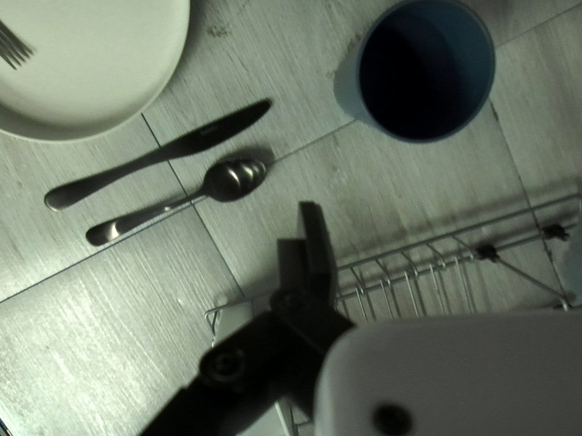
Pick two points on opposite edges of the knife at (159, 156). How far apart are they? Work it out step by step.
Actual span ≈ 23.7 cm
Edge pixels: (46, 204), (266, 111)
Span in pixels = √((266 - 46)² + (204 - 111)²) = 239 px
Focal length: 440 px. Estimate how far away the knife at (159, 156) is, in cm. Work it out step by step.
Depth = focal length × actual span / span in pixels = 440 × 23.7 / 239 = 43.6 cm
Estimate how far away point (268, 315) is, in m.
0.111
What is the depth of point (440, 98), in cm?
32.8
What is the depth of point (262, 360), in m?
0.100
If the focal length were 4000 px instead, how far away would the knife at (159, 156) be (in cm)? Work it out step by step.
Depth = focal length × actual span / span in pixels = 4000 × 23.7 / 239 = 396.7 cm
